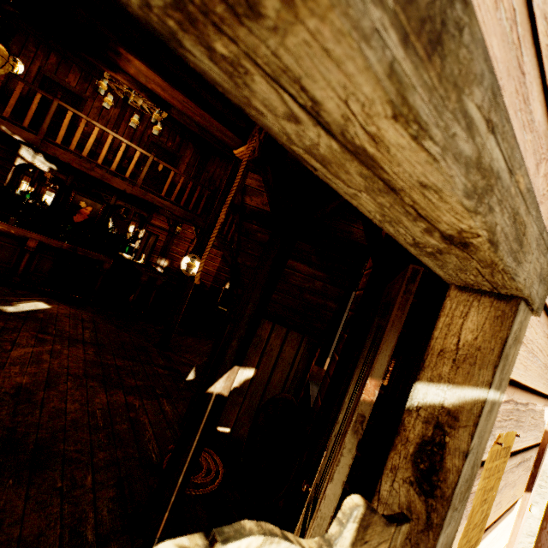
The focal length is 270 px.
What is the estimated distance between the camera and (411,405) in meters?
0.70

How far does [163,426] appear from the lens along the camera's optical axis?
10.2 ft

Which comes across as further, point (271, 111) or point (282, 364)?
point (282, 364)

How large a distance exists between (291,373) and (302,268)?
1347 mm

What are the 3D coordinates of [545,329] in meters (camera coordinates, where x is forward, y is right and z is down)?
(0.96, 0.95, 0.19)

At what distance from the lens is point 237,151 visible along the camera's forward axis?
2035mm

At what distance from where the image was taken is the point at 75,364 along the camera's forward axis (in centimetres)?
367

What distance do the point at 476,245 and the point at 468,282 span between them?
0.27m

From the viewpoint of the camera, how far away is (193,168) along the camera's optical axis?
10.8 m

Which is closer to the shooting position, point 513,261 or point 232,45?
point 232,45

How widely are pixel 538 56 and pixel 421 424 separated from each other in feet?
2.53

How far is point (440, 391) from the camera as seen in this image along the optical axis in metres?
0.66

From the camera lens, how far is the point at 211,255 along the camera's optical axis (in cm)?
1052

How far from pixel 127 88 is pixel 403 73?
766 centimetres

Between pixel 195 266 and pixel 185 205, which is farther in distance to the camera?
pixel 185 205

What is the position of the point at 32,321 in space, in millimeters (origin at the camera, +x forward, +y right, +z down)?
(4402, -3886, 764)

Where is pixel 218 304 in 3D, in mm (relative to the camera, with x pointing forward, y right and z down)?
(8461, -1705, 939)

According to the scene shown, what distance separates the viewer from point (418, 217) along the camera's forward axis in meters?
0.42

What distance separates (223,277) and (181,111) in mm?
8741

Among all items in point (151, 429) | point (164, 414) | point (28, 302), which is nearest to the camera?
point (151, 429)

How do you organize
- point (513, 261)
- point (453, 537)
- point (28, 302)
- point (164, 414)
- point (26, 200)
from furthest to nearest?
point (26, 200) → point (28, 302) → point (164, 414) → point (453, 537) → point (513, 261)

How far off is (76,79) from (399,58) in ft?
38.2

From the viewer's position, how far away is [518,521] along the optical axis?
1.45 meters
